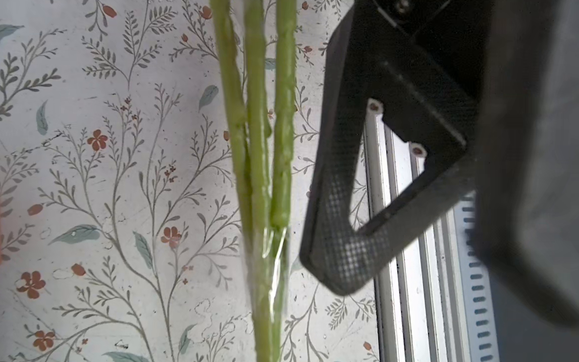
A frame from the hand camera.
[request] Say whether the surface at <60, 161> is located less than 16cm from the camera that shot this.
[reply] No
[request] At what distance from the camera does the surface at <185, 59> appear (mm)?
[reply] 286
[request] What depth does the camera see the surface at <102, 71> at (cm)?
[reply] 26.0
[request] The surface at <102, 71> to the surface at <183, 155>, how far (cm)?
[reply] 8.5
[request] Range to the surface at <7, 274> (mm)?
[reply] 212
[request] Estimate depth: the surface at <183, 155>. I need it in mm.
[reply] 269
